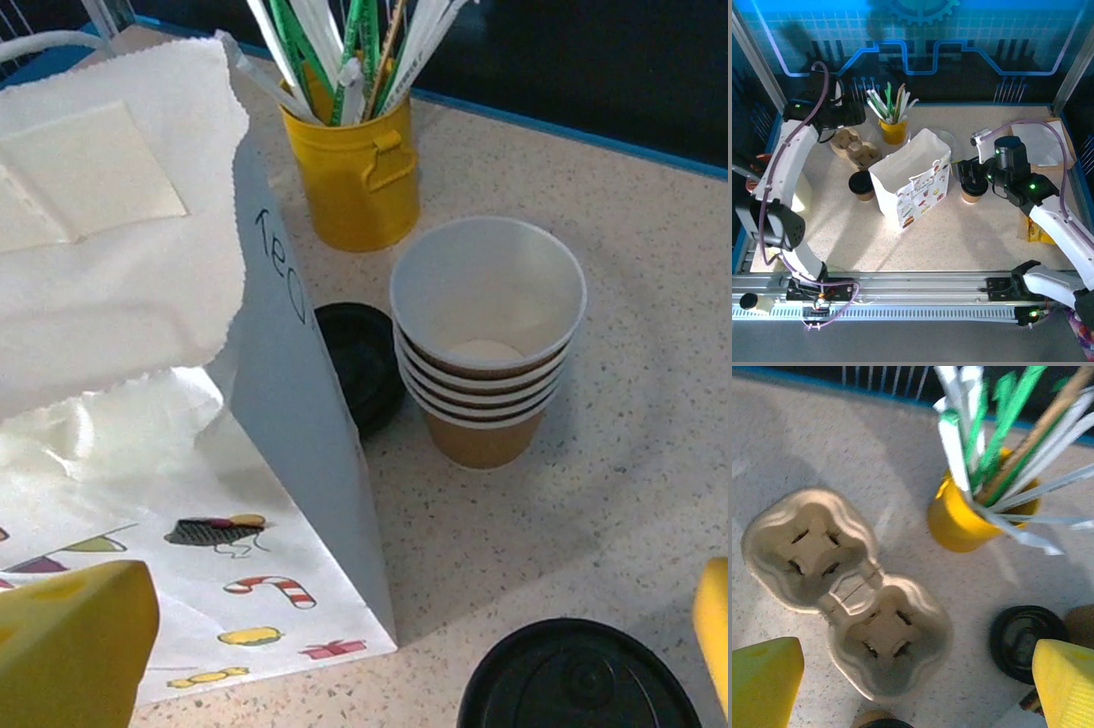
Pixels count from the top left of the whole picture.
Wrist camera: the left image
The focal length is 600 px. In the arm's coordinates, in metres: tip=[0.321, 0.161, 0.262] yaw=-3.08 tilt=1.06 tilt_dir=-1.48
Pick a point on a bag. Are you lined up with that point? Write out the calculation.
Bag: pixel (79, 229)
Where the gripper would land if it went straight down: (455, 719)
Gap right in the image ≈ -0.115 m
Gap up in the image ≈ 0.125 m
Image right, in the arm's axes = (cos(yaw), sin(yaw)) = (cos(-3.08), sin(-3.08)) = (-0.998, -0.062)
Image up, in the arm's axes = (-sin(yaw), cos(yaw)) = (0.062, -0.998)
Move = gap right × image right + gap up × image up = -0.115 × (-0.998, -0.062) + 0.125 × (0.062, -0.998) = (0.123, -0.118) m
Target = tip + move = (0.321, 0.161) + (0.123, -0.118) = (0.444, 0.043) m
Distance to move = √(0.123² + (-0.118)²) = 0.170 m
Lined up (within 0.02 m)? 0.170 ≥ 0.02, so no
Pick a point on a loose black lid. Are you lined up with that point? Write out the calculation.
Loose black lid: pixel (360, 364)
Where the gripper would land if it went straight down: (455, 719)
Gap right in the image ≈ -0.052 m
Gap up in the image ≈ 0.199 m
Image right, in the arm's axes = (cos(yaw), sin(yaw)) = (cos(-3.08), sin(-3.08)) = (-0.998, -0.062)
Image up, in the arm's axes = (-sin(yaw), cos(yaw)) = (0.062, -0.998)
Move = gap right × image right + gap up × image up = -0.052 × (-0.998, -0.062) + 0.199 × (0.062, -0.998) = (0.064, -0.195) m
Target = tip + move = (0.321, 0.161) + (0.064, -0.195) = (0.385, -0.034) m
Distance to move = √(0.064² + (-0.195)²) = 0.205 m
Lined up (within 0.02 m)? 0.205 ≥ 0.02, so no
